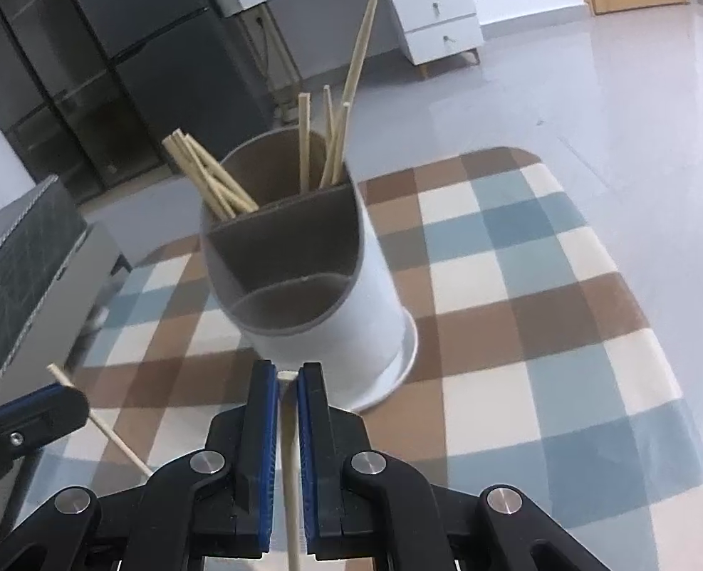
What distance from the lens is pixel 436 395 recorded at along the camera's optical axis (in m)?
0.306

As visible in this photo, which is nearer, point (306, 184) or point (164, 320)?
point (306, 184)

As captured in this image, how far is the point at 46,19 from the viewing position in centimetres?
132.5

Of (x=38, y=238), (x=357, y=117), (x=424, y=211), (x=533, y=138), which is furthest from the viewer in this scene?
(x=357, y=117)

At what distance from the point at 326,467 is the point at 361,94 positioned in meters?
1.988

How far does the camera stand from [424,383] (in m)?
0.317

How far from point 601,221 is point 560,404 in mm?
744

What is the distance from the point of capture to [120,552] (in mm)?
61

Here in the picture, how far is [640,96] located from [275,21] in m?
1.651

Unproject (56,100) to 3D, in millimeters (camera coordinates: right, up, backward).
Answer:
(-1376, 878, -1601)

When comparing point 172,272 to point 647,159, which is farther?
point 647,159

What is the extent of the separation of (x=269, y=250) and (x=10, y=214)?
3.575ft

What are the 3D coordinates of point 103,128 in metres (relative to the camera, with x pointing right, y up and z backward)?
(-1.157, 0.744, -1.741)

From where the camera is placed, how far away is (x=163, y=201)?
5.602 feet

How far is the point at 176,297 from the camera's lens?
0.505 metres

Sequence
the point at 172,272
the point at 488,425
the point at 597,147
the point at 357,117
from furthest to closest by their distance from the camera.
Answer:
1. the point at 357,117
2. the point at 597,147
3. the point at 172,272
4. the point at 488,425

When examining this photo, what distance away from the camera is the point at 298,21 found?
1.906 metres

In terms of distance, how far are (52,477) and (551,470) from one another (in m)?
0.445

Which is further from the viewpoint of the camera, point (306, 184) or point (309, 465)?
point (306, 184)

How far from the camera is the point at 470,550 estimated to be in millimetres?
70

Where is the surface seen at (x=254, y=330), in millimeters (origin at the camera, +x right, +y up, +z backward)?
(-57, -27, -256)

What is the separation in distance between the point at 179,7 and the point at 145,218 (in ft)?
2.911

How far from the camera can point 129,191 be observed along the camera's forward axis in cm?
194.4
